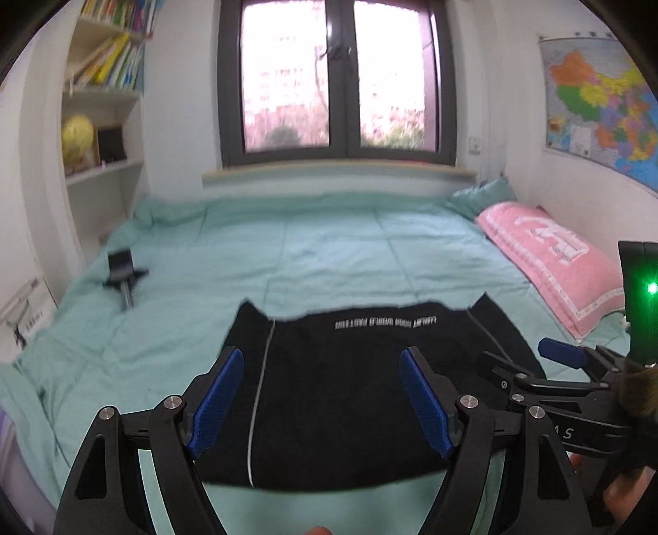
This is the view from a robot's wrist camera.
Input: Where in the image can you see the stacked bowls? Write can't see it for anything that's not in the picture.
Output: can't see it
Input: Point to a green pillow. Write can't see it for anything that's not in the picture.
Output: (481,198)
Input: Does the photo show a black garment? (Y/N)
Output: Y
